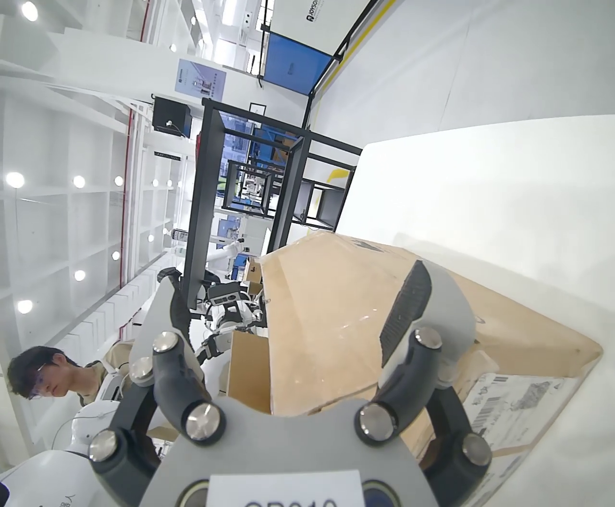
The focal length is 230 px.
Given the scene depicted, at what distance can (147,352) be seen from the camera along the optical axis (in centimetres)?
7.7

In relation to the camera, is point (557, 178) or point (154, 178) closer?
point (557, 178)

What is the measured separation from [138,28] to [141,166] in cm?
244.9

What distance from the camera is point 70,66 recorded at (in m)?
2.48

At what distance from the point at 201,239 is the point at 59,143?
4.29 metres

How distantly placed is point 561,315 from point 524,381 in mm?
108

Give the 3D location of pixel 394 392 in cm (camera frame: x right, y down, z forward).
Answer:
(2.4, 4.2, 6.2)

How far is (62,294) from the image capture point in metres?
3.67

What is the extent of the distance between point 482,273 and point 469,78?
1.29 m

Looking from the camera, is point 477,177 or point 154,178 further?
point 154,178

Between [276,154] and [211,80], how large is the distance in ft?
4.17

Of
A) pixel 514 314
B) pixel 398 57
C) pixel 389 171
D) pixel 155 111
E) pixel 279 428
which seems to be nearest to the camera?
pixel 279 428

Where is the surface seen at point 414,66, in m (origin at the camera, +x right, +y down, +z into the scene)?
(0.724, -1.169, 1.517)

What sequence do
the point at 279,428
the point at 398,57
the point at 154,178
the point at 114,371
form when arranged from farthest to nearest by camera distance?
the point at 154,178, the point at 398,57, the point at 114,371, the point at 279,428

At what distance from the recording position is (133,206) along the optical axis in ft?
15.63

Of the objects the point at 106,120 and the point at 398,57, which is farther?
the point at 106,120

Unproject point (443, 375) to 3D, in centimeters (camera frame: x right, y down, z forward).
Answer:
(4.5, 4.4, 7.4)

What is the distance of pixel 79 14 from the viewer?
2754mm

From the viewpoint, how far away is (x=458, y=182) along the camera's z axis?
1.143 feet

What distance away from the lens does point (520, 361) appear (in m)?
0.14

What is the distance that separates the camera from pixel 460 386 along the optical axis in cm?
13.6

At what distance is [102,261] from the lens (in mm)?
4502
